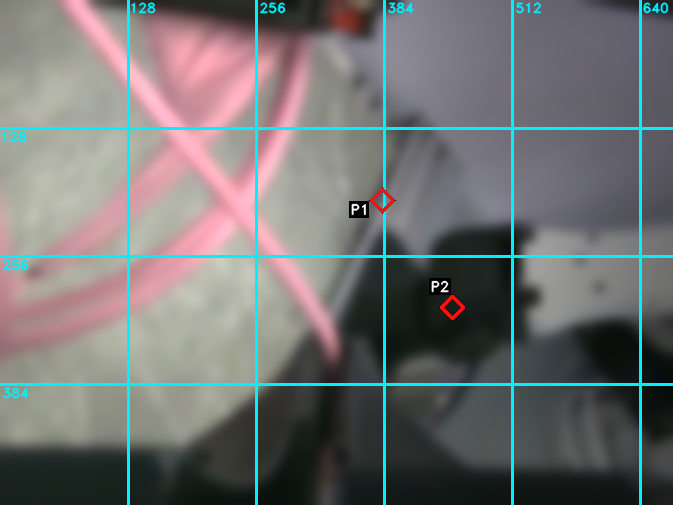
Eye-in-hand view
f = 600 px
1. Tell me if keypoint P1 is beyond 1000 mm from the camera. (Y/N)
N
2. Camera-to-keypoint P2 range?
402 mm
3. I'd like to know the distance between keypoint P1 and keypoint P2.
205 mm
